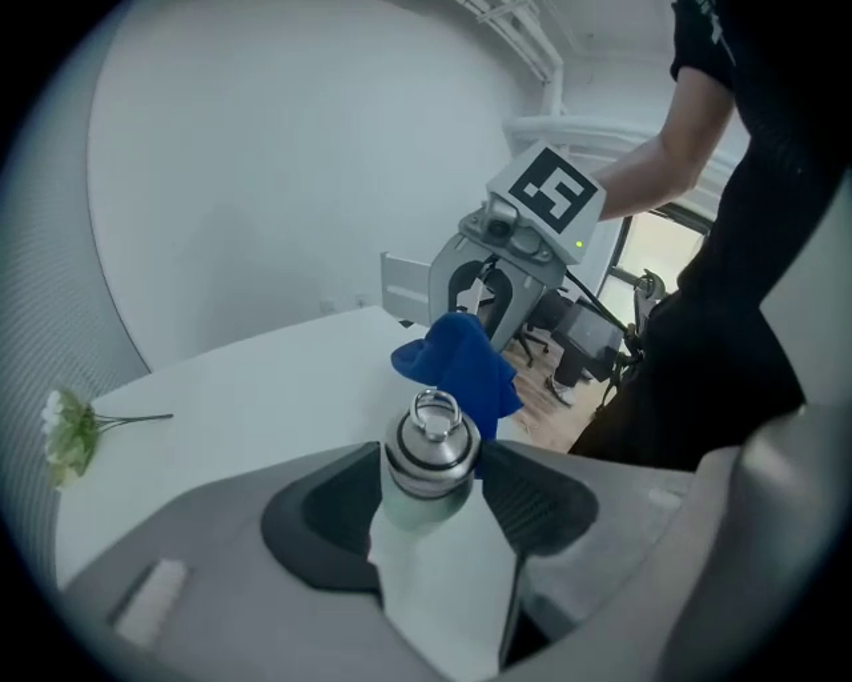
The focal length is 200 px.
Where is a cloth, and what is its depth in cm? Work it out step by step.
Position in the image: (457, 358)
Opposite edges: (426, 335), (513, 411)
Size in the image = √((513 - 426)² + (411 - 335)²) = 116 px
Real size ≈ 9.4 cm
Depth = focal length · real size / size in the image = 200 · 9.4 / 116 = 16.2 cm
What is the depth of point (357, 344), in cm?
36.2
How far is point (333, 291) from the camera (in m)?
1.198
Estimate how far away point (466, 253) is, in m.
0.165
